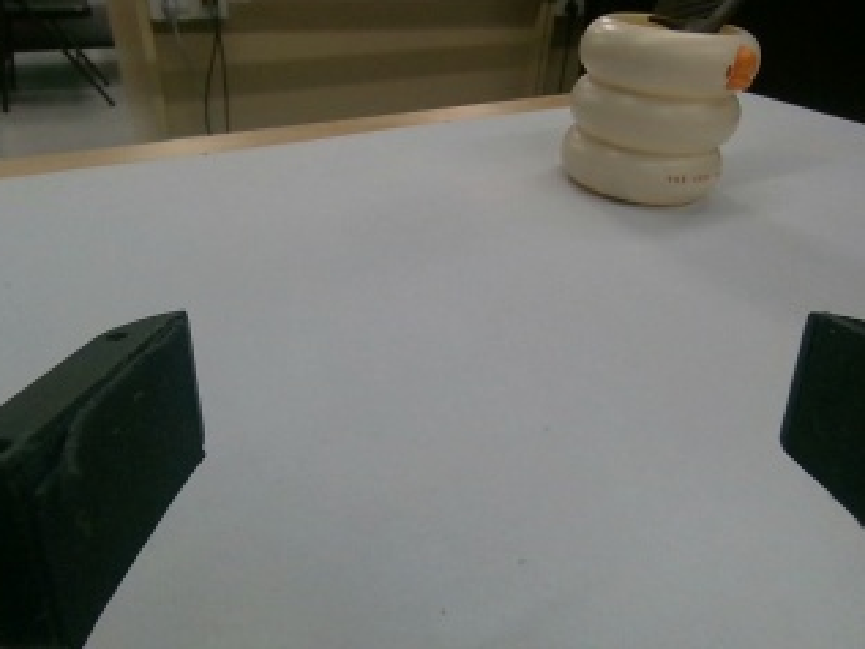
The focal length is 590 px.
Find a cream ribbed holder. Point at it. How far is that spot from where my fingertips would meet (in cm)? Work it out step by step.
Where the fingertips would meet: at (481, 332), depth ~ 11.2 cm
Cream ribbed holder: at (656, 107), depth ~ 33.8 cm
Forward = object depth - fingertip depth = 33.8 - 11.2 = 22.6 cm
Right of the fingertips ~ 12.1 cm
Down from the fingertips ~ -12.5 cm
Distance = sqrt(forward**2 + right**2 + down**2) = sqrt(22.6**2 + 12.1**2 + (-12.5)**2) = 28.5 cm
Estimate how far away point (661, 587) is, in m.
0.158
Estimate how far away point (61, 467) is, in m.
0.061
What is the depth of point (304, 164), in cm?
39.5
